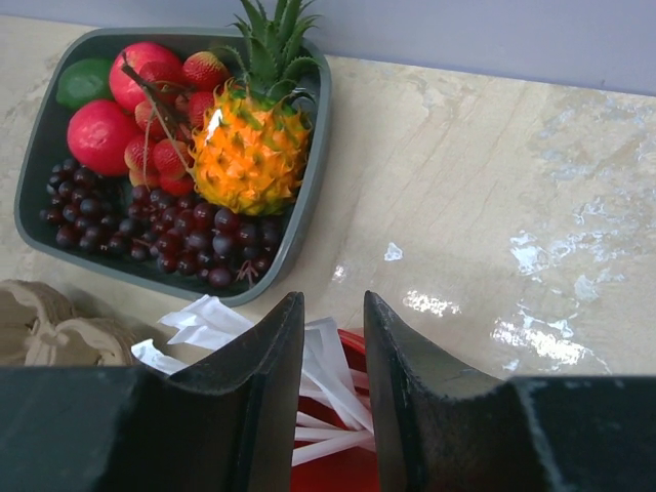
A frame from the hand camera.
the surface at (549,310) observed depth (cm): 31.9
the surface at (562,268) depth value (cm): 32.1
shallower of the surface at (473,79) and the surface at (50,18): surface at (473,79)
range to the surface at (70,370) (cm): 3.4
